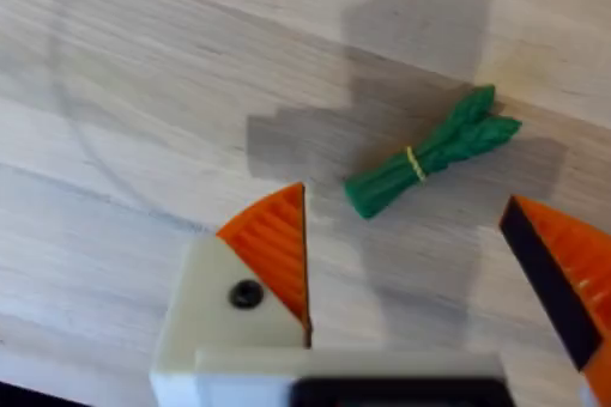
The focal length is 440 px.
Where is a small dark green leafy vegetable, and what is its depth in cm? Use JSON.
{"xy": [431, 152], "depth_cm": 24.1}
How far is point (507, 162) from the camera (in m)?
0.255
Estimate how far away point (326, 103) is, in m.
0.252
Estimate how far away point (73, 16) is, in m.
0.247
